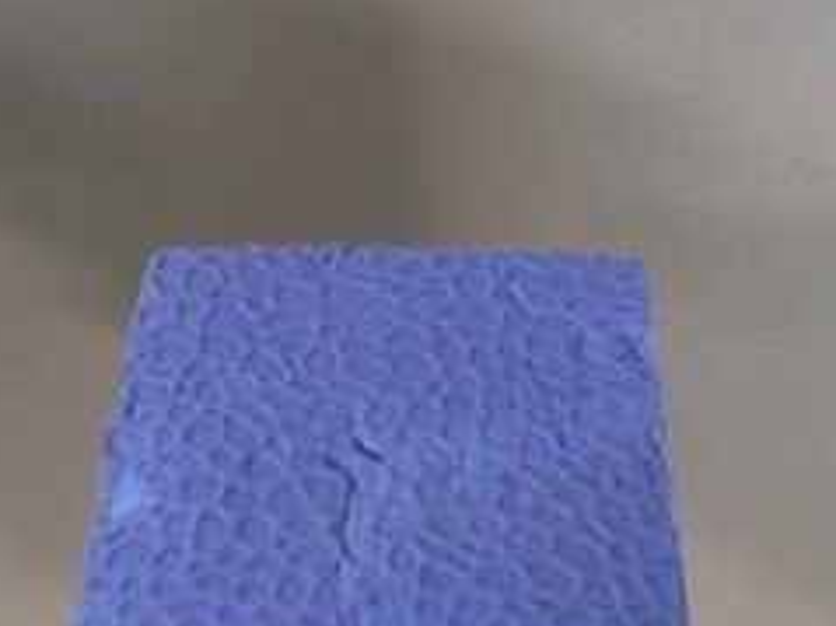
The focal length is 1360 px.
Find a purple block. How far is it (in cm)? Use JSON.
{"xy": [386, 589], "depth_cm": 12.9}
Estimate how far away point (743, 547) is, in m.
0.279
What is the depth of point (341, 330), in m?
0.156
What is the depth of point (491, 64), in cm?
24.0
